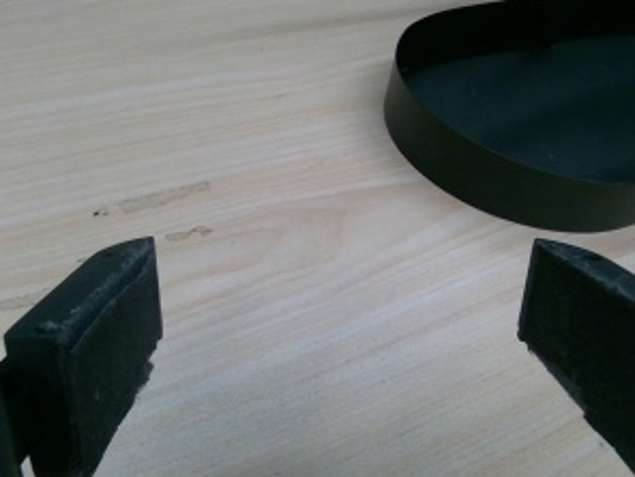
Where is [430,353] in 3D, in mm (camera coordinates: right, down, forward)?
(40, 41, 168)

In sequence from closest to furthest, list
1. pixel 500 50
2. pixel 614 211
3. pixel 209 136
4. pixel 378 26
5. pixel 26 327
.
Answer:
pixel 26 327 → pixel 614 211 → pixel 209 136 → pixel 500 50 → pixel 378 26

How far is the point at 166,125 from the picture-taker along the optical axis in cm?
23.8

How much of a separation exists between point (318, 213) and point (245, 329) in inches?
2.54

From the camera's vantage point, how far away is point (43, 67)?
0.865 ft

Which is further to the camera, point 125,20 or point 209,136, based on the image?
point 125,20

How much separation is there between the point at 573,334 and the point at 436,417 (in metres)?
0.08

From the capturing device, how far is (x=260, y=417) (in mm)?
148

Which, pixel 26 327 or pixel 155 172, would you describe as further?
pixel 155 172

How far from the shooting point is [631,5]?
329mm

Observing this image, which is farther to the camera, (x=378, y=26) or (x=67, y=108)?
(x=378, y=26)

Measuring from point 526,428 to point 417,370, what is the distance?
0.04 meters

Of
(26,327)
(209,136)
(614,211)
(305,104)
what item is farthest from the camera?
(305,104)

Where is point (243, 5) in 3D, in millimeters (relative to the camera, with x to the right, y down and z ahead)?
(-54, -168, 332)

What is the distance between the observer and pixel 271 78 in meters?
0.27

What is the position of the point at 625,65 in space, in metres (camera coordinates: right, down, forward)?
(0.203, -0.114, 0.311)

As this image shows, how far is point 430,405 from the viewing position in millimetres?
156

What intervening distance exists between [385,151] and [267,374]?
0.431 feet

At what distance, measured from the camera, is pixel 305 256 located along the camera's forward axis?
19.1cm

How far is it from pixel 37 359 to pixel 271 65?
252 millimetres

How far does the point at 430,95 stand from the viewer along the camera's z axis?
26.8 cm

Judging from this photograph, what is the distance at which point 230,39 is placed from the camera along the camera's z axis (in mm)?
299

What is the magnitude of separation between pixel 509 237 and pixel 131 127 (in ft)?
0.62
